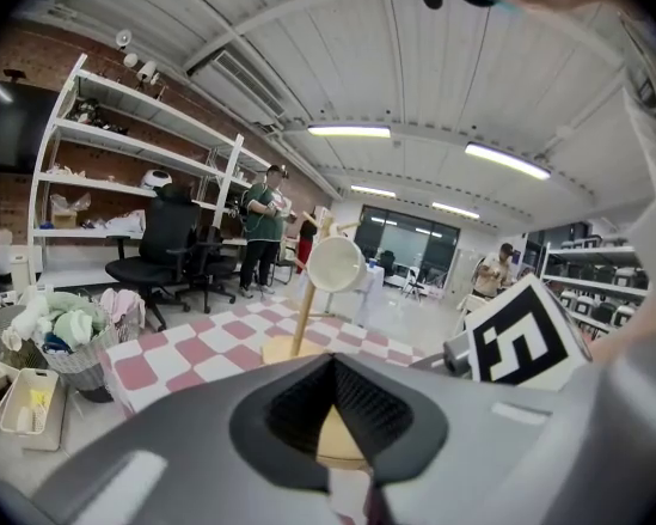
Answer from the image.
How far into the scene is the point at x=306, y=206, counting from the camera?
4.53 m
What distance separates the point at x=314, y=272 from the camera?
0.32 m
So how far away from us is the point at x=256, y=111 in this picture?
1.99 m
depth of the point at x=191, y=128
1.39 m
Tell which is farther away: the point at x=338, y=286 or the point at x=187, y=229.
the point at x=187, y=229
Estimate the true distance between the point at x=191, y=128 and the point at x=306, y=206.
3.26 m
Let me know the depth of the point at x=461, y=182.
2.90 m
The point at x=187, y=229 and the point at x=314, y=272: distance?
1.54 m
